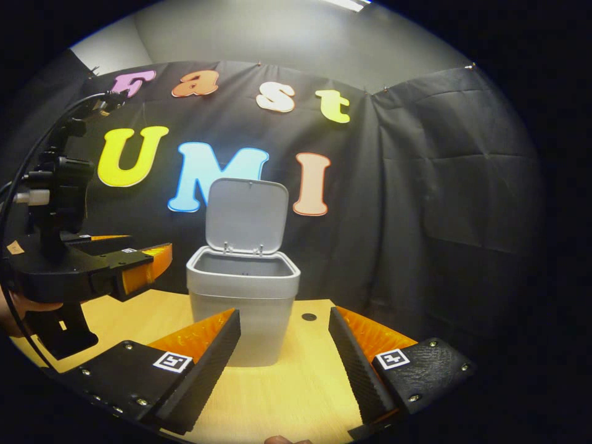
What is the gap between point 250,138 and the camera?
0.71 meters

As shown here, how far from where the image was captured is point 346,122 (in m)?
0.90

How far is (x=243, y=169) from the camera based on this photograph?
689 millimetres

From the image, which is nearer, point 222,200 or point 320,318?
point 222,200

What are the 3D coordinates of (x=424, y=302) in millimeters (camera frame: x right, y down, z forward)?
(607, 417, 701)

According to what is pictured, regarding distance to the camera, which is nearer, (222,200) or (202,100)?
(222,200)

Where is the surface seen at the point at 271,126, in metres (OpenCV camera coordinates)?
(-0.099, -0.466, 0.745)

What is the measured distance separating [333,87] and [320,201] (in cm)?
82.3

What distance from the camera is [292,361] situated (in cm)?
39.1

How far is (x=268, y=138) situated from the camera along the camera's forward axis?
73.8cm

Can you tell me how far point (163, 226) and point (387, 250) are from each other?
98.0cm

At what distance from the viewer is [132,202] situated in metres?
0.54

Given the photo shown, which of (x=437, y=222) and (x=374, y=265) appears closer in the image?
(x=437, y=222)

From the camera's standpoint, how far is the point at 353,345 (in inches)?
3.40

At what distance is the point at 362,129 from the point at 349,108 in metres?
0.17

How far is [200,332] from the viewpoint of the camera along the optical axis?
3.78 inches

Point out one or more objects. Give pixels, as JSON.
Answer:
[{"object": "desktop garbage bin", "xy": [243, 308]}, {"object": "tabletop", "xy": [290, 394]}]

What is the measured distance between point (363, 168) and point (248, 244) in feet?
2.40
